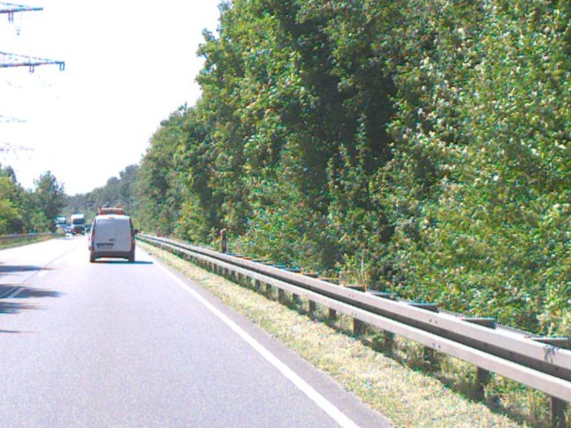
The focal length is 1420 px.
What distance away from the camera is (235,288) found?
3048 cm

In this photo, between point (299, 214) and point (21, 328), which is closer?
point (21, 328)

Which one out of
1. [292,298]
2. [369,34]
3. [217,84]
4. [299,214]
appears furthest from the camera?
[217,84]

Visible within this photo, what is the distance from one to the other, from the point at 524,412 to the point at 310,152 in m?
31.7

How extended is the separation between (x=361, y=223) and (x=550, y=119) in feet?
59.5

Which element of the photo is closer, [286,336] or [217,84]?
[286,336]

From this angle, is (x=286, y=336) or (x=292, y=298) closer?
(x=286, y=336)

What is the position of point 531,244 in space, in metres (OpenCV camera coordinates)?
(2.59, 0.31, 15.46)

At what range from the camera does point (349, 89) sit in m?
30.1

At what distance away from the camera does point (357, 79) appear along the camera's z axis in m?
30.1

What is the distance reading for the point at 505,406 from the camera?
1122cm

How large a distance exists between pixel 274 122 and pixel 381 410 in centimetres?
2638

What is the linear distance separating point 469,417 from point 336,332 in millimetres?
7782

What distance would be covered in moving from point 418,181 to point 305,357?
1227 centimetres

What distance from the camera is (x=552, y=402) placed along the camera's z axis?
1022cm

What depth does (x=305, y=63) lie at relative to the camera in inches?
1351

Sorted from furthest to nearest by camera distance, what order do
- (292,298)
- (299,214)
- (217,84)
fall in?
(217,84) → (299,214) → (292,298)

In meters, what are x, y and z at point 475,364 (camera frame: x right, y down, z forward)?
(1.59, 1.21, 12.21)

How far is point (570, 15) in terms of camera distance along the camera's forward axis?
64.5 feet

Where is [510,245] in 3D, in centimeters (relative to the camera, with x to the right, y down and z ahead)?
(266, 36, 1730)

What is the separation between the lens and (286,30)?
34796 millimetres

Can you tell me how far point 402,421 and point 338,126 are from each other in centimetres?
2626

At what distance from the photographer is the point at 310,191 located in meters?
44.0
